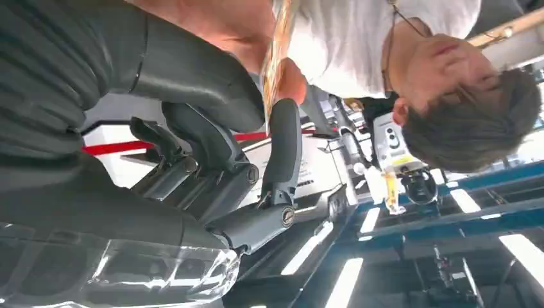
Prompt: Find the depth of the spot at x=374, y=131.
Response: Its depth is about 182 centimeters.

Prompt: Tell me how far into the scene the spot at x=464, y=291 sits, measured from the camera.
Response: Close to 159 centimeters.

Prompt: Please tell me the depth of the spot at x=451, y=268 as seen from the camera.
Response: 165 centimeters from the camera.

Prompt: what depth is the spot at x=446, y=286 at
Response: Maybe 164 centimeters.

